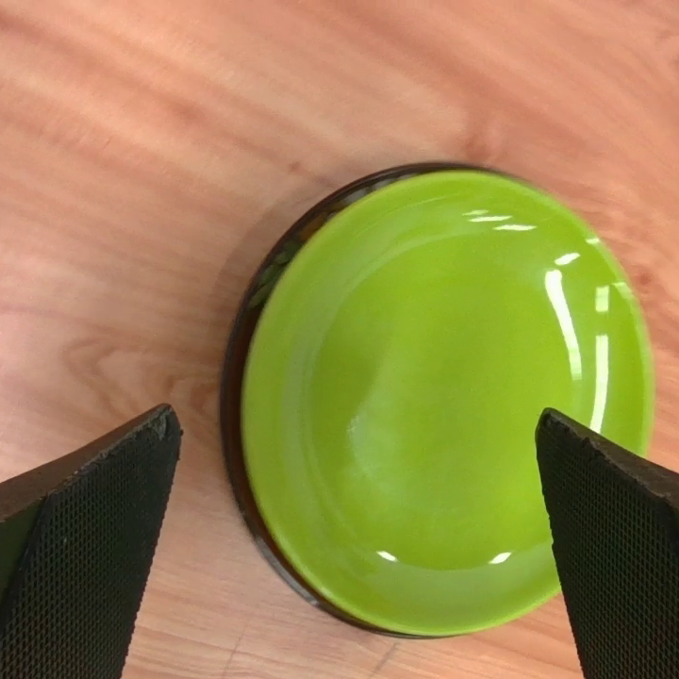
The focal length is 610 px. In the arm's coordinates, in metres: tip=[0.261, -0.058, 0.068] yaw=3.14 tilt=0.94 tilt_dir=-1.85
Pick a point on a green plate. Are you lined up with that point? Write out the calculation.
Green plate: at (449, 322)
Spot straight below the gripper: (310, 409)
Offset right in the picture: about 0.051 m
Offset up in the picture: about 0.028 m
Picture right, in the arm's axes = (cos(yaw), sin(yaw)) = (cos(3.14), sin(3.14)) = (-1.000, 0.002)
Picture up, in the arm's axes = (-sin(yaw), cos(yaw)) = (-0.002, -1.000)
Move = offset right * picture right + offset up * picture up = 0.051 * (-1.000, 0.002) + 0.028 * (-0.002, -1.000) = (-0.051, -0.028) m
Target = tip + move = (0.261, -0.058) + (-0.051, -0.028) = (0.210, -0.086) m
Length of the move = sqrt((-0.051)^2 + (-0.028)^2) = 0.058 m
Lined up (within 0.02 m)? 0.058 >= 0.02, so no
